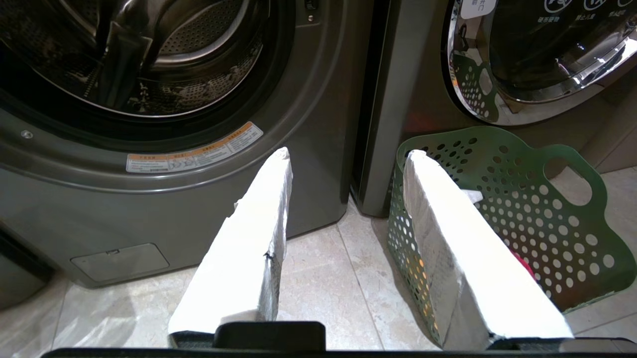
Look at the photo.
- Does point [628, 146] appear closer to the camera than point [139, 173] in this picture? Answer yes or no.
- No
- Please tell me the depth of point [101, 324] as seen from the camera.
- Around 710 mm
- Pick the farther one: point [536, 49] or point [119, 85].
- Point [119, 85]
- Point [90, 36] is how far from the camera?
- Around 798 mm
